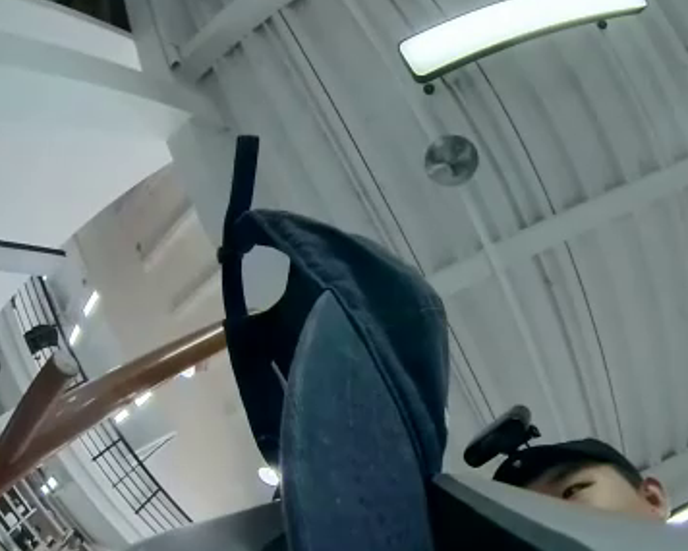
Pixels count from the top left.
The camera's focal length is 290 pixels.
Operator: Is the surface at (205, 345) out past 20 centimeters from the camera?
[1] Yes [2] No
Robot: [1] Yes
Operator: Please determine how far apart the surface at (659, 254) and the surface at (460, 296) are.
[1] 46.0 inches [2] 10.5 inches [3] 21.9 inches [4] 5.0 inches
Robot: [1] 46.0 inches
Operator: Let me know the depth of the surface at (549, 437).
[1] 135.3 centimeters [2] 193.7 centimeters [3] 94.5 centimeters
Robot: [1] 135.3 centimeters
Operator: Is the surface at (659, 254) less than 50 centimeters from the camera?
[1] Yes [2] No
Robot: [2] No
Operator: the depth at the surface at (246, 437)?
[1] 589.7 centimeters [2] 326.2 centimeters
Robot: [1] 589.7 centimeters
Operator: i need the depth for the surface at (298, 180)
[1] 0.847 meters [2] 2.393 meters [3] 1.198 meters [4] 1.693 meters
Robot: [4] 1.693 meters
